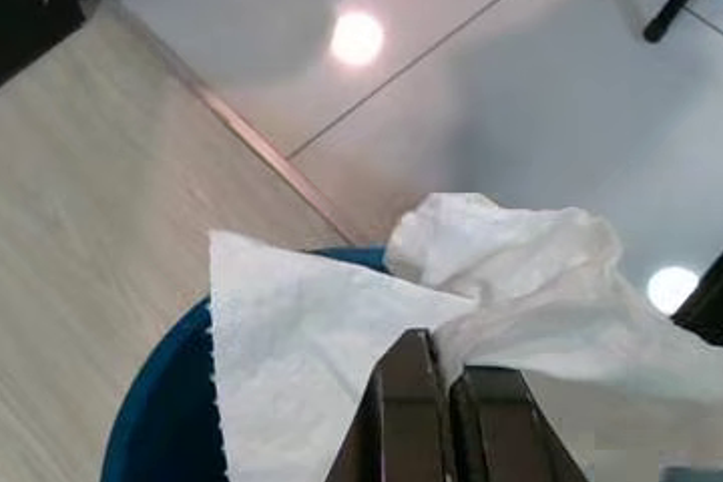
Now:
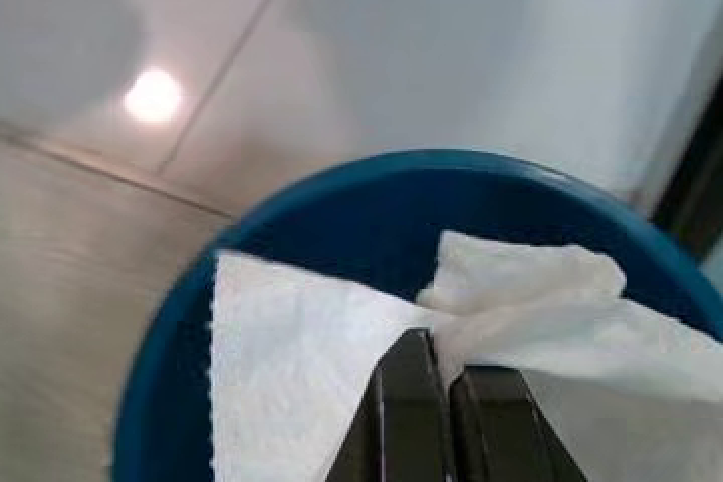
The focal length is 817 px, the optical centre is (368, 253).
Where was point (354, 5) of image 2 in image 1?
[508, 77]
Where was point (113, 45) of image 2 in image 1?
[298, 36]
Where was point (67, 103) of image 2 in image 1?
[242, 71]
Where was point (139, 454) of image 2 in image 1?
[140, 405]
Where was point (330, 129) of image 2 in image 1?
[439, 178]
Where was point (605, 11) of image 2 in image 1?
out of view
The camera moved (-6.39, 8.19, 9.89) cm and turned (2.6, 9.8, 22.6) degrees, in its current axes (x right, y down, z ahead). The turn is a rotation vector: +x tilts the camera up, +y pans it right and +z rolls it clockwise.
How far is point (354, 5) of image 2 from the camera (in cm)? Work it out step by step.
Same point in image 1: (508, 77)
Lens distortion: small
Corrected for the turn = (508, 77) rotated by (-2.6, -9.8, -22.6) degrees = (300, 103)
Disparity in y = 103 − 5 = 98 px
Pixels from centre = 103 − 253 = -150 px
Depth = (focal length × move down − pixels from centre × move ahead) / disparity = (817 × 8.19 − (-150) × 9.89) / 98 = (6691.23 − (-1483.5)) / 98 = 8174.73 / 98 = 83.4 cm
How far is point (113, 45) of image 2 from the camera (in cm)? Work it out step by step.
Same point in image 1: (298, 36)
Lens distortion: small
Corrected for the turn = (298, 36) rotated by (-2.6, -9.8, -22.6) degrees = (85, 139)
Disparity in y = 139 − 45 = 94 px
Pixels from centre = 139 − 253 = -114 px
Depth = (focal length × move down − pixels from centre × move ahead) / disparity = (817 × 8.19 − (-114) × 9.89) / 94 = (6691.23 − (-1127.46)) / 94 = 7818.69 / 94 = 83.2 cm
